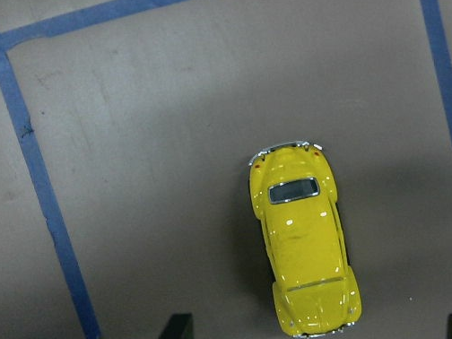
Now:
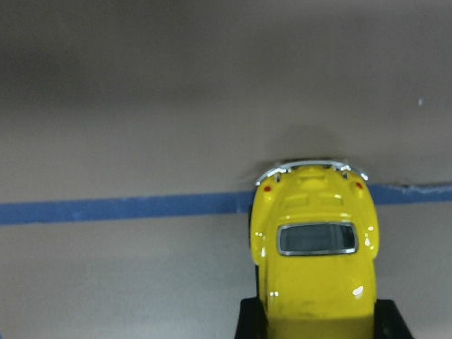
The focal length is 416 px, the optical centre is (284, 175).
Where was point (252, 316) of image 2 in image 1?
moved
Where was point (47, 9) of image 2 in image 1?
[195, 295]
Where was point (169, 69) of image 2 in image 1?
[261, 311]
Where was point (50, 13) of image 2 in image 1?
[197, 296]
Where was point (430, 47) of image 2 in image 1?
[404, 268]
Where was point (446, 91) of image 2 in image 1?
[422, 288]
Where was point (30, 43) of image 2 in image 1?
[186, 314]
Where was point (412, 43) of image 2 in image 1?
[394, 268]
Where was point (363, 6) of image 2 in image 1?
[360, 256]
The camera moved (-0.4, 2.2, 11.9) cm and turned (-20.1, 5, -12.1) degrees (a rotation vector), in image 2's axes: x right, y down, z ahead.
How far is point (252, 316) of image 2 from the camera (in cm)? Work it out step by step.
In image 1: it moved, so can't triangulate
Estimated depth ≈ 13.4 cm
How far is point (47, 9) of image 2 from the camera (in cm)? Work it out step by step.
In image 1: (195, 295)
Lens distortion: small
Without the rotation = (195, 295) rotated by (20.1, -5, 12.1) degrees = (152, 123)
Parallax in y = 123 - 9 = 114 px
Pixels from centre = 123 - 175 = -52 px
Depth = (focal length * move down - pixels from centre * move ahead) / parallax = (416 * 2.2 - (-52) * 11.9) / 114 = (915.2 - (-618.8)) / 114 = 1534 / 114 = 13.5 cm
